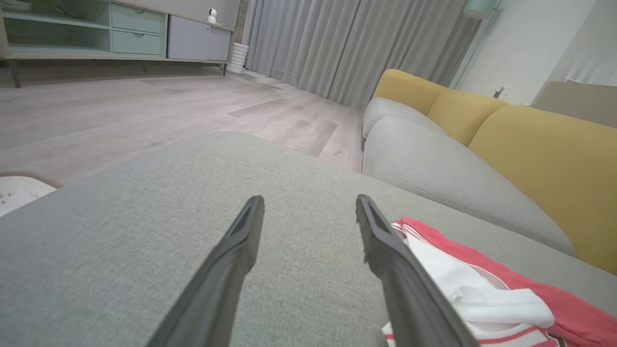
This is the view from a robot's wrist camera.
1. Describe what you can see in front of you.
My gripper is over a grey sofa seat with yellow back cushions and a red and white cloth on it, in a room with a wooden floor, a low cabinet and grey curtains.
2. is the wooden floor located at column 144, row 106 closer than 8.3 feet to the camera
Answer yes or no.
yes
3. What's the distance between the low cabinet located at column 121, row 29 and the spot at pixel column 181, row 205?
about 6 feet
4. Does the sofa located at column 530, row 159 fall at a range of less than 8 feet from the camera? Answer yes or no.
yes
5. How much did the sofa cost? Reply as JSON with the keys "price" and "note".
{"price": null, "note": "I can't tell the sofa's price from the image."}
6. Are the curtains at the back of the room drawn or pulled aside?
Drawn
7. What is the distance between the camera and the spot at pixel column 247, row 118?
about 6 feet
